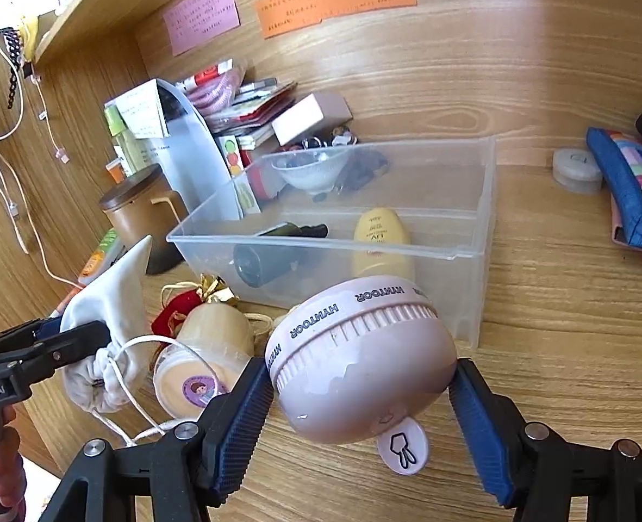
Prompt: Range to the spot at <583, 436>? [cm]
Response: Roughly 12.0 centimetres.

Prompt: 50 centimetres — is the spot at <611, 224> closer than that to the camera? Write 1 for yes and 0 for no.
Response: 1

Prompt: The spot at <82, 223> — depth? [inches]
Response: 16.9 inches.

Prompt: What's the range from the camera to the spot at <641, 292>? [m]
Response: Roughly 0.167 metres from the viewpoint.

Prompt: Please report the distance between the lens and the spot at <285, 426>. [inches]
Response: Approximately 7.4 inches.

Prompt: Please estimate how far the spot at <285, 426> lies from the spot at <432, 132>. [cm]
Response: Around 36.4 centimetres, point to point.

